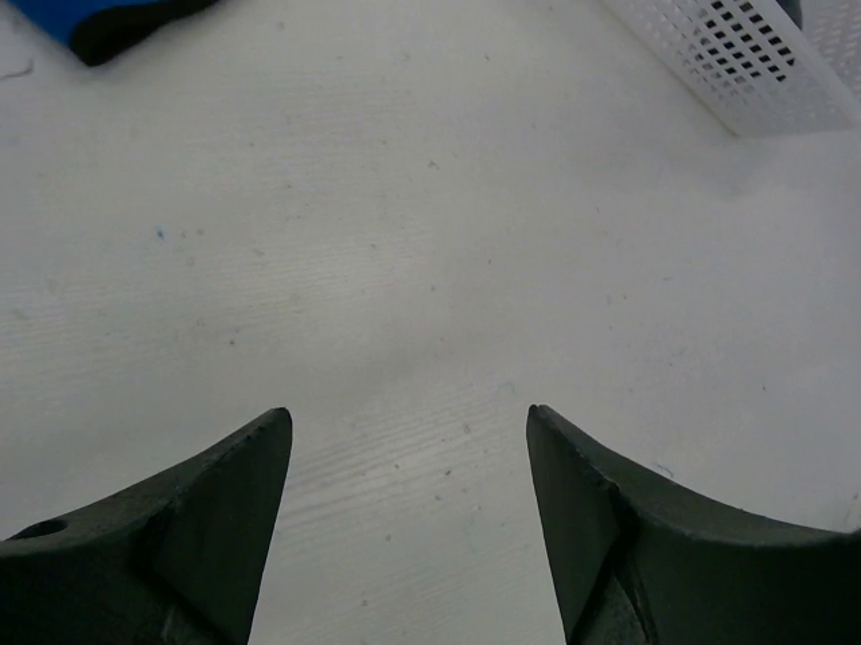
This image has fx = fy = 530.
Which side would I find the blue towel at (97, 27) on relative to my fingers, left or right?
Left
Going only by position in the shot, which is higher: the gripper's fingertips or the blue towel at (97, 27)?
The blue towel at (97, 27)
